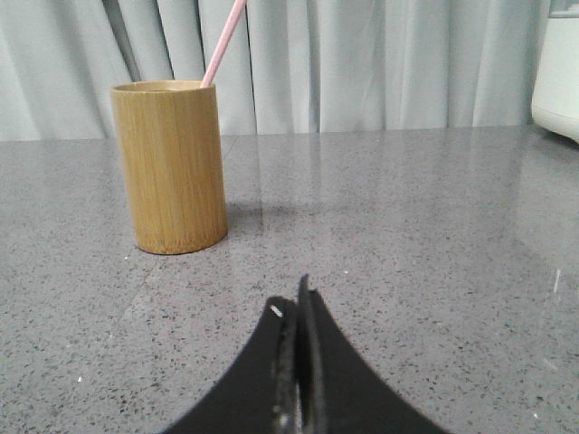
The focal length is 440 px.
I'd like the distance from the camera to the pale pink chopstick.
Answer: 342mm from the camera.
What's the depth of the bamboo cylinder in this frame?
Answer: I'd estimate 340mm.
Which way should the end effector shift to line up with the pale pink chopstick, left or right?
Answer: Should be left.
How far laterally do the gripper fingers have to travel to be aligned with the bamboo cylinder?
Answer: Just about 93mm to the left.
